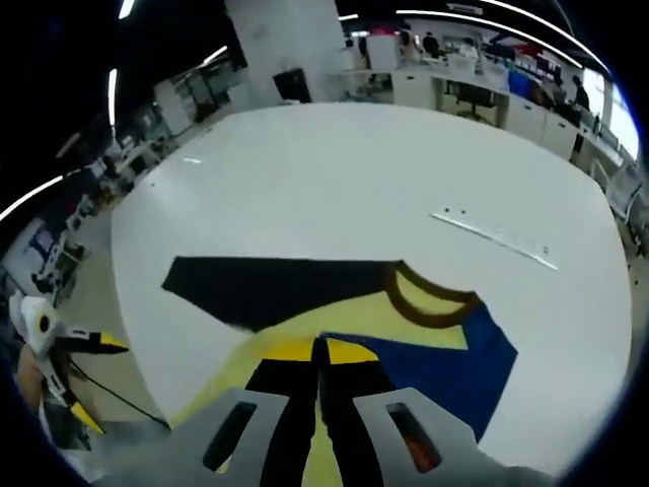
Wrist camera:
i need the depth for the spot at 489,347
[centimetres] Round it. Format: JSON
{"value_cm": 19}

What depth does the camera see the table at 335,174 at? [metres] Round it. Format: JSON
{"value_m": 0.48}

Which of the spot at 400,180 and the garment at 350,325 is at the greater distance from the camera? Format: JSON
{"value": "spot at 400,180"}

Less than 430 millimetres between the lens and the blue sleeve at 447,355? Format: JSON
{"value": true}

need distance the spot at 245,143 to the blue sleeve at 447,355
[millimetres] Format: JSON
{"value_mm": 926}

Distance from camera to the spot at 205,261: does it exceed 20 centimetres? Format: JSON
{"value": true}

